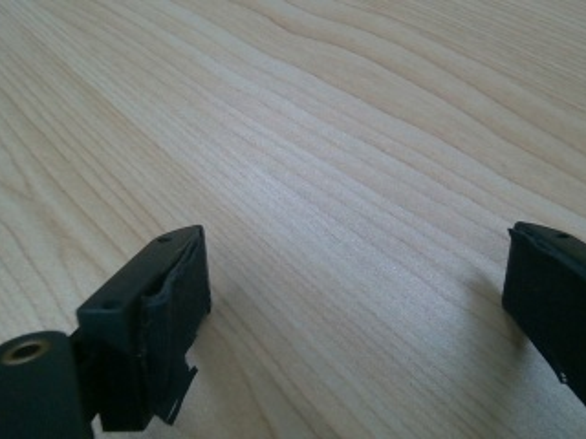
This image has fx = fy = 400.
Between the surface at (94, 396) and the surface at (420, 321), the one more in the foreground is the surface at (94, 396).
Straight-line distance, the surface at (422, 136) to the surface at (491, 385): 77 millimeters.
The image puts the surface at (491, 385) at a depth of 92 millimeters.
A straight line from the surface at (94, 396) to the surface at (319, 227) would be 69 millimeters long.
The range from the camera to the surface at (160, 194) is 123 millimeters.
